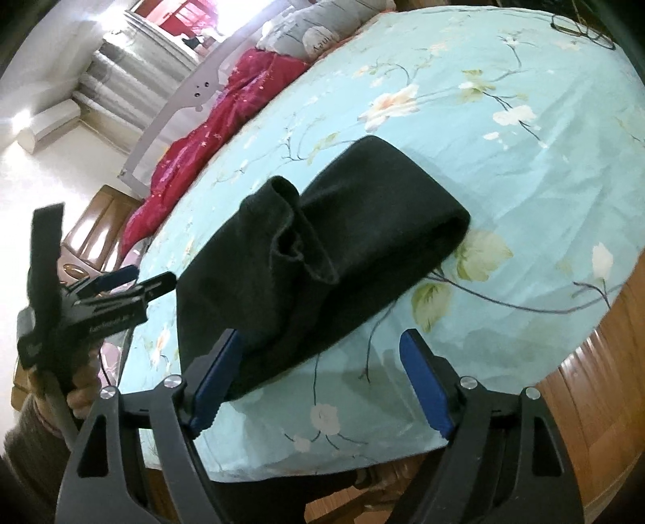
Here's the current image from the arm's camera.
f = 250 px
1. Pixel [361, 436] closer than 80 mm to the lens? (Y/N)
N
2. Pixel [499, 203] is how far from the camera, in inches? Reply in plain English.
In camera coordinates, pixel [499, 203] has a depth of 4.9 in.
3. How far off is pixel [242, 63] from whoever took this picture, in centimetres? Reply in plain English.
The estimated depth of pixel [242, 63] from the camera is 90.3 cm.
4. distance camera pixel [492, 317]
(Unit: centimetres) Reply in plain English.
From where the picture was taken, pixel [492, 317] is about 11.0 cm away.
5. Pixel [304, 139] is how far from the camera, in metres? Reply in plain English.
From the viewpoint of this photo, pixel [304, 139] is 0.350 m away.
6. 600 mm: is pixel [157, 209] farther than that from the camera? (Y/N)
Y
